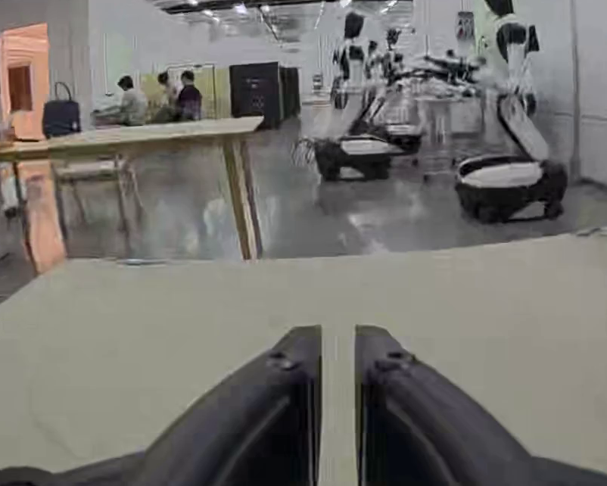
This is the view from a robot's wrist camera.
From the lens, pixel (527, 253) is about 1.03 m away.
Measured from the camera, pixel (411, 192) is 3.47 m away.
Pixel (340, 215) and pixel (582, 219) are 1.68 m apart.
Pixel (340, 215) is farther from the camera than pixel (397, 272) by 2.08 m.
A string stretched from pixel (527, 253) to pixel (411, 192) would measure 2.50 m.
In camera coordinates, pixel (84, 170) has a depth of 2.82 m.
